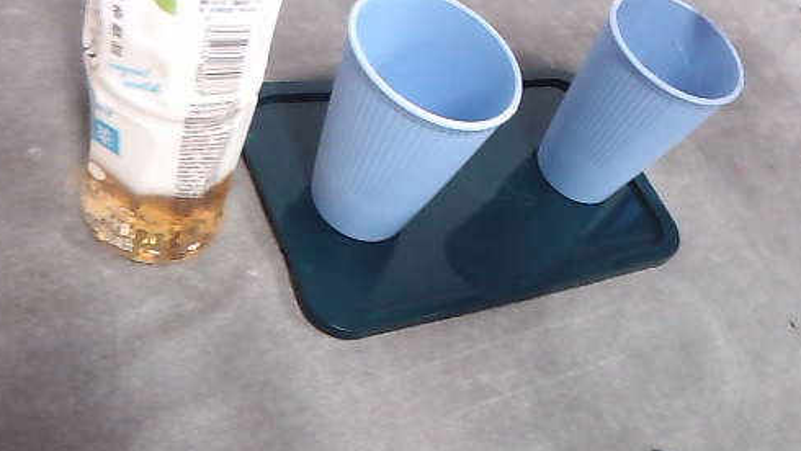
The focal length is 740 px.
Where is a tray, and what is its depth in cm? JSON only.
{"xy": [501, 237], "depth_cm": 43.4}
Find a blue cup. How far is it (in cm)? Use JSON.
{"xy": [631, 103], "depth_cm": 39.8}
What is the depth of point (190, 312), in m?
0.344
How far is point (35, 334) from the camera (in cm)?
31.4
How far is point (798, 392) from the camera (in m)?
0.469
